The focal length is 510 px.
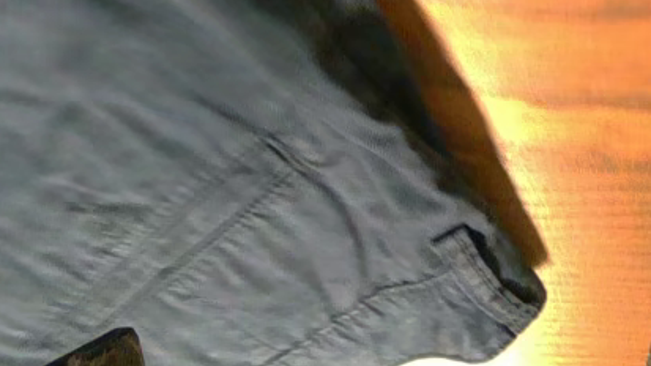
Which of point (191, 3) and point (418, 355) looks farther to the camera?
point (418, 355)

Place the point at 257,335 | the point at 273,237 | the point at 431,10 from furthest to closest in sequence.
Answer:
the point at 257,335 > the point at 273,237 > the point at 431,10

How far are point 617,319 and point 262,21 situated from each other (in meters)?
0.164

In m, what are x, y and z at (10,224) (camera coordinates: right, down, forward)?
(-0.119, 0.016, 0.211)

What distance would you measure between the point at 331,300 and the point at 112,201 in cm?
8.8

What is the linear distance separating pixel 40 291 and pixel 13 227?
0.106 feet

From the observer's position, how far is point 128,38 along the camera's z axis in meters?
0.159

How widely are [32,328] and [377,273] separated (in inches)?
6.30

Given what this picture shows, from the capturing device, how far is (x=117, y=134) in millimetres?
179

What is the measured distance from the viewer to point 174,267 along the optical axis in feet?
0.679

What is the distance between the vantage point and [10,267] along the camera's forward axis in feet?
0.733

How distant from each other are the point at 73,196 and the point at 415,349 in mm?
143

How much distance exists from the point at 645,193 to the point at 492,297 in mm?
65

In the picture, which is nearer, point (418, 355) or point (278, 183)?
point (278, 183)

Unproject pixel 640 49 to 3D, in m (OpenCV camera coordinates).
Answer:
(0.087, -0.037, 0.130)

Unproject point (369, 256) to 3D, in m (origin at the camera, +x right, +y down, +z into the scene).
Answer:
(0.017, 0.027, 0.186)

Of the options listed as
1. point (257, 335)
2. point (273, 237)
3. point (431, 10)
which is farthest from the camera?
point (257, 335)

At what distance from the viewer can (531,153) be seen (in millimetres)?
153

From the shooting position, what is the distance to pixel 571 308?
182 millimetres

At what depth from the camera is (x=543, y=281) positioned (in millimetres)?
178

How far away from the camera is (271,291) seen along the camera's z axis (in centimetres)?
20.5

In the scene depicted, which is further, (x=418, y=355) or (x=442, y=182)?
(x=418, y=355)

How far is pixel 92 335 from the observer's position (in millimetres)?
239
